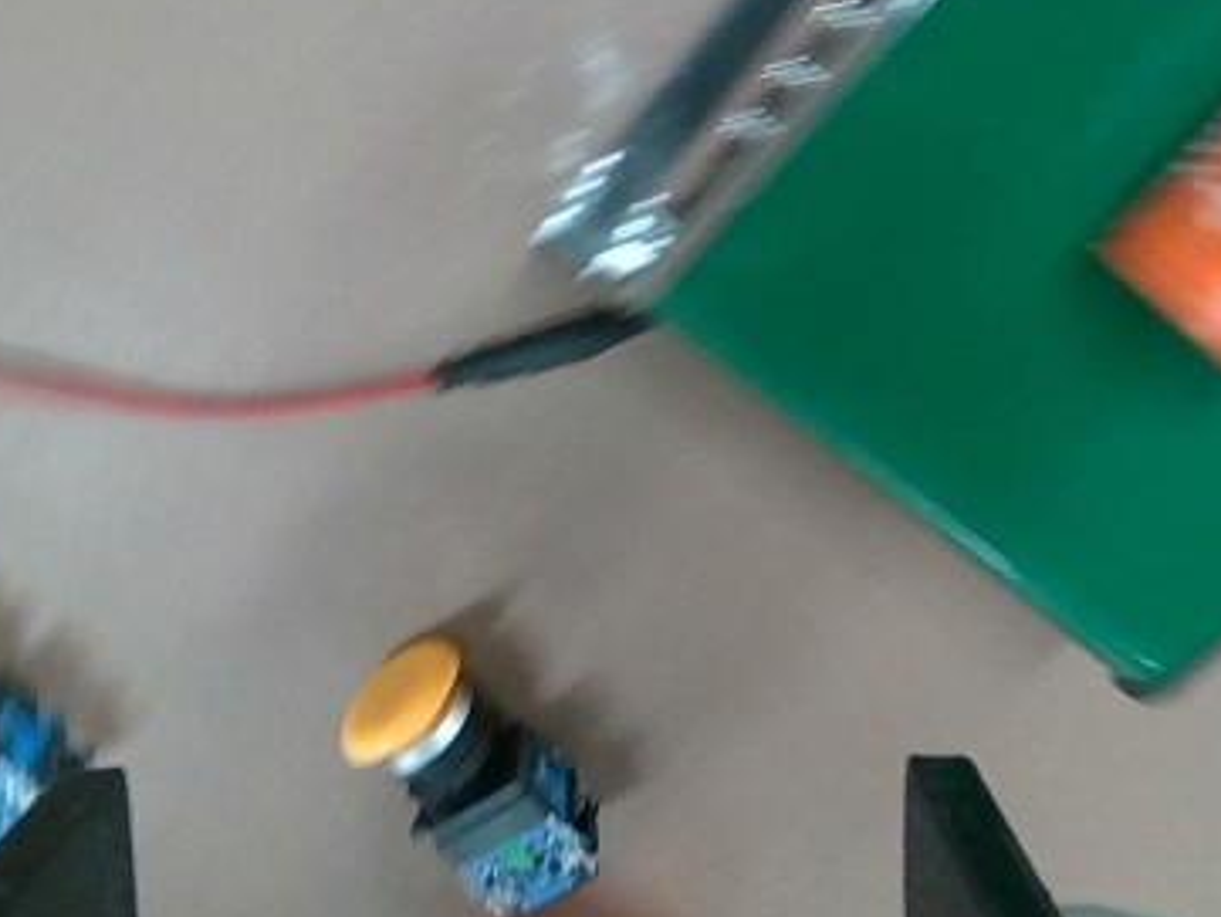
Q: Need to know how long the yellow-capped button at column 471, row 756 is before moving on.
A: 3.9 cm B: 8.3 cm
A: B
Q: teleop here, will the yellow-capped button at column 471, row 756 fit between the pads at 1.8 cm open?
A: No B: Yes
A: A
